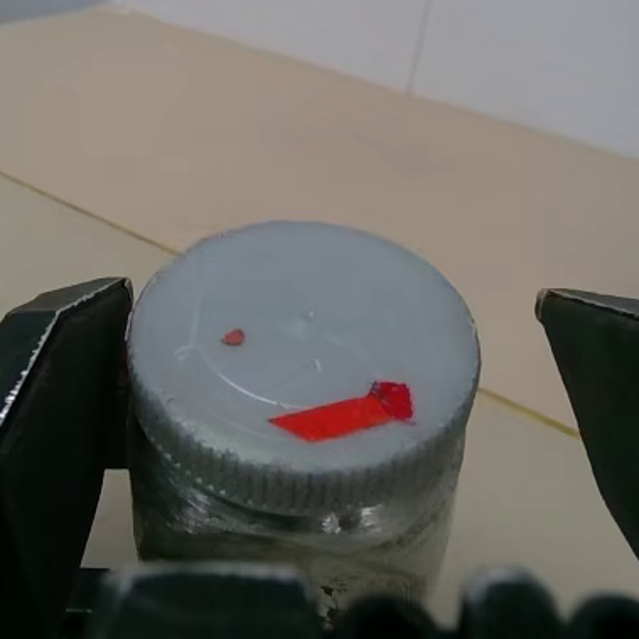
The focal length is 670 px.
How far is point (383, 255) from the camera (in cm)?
9.7
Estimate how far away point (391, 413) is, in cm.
7.2
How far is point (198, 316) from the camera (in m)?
0.084
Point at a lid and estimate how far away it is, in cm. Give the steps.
Position in the image: (304, 356)
Edges: (130, 368), (476, 368)
Apparent size = 476 - 130 = 346 px
Physical size ~ 4.1 cm
Depth = focal length * physical size / apparent size = 670 * 4.1 / 346 = 7.9 cm
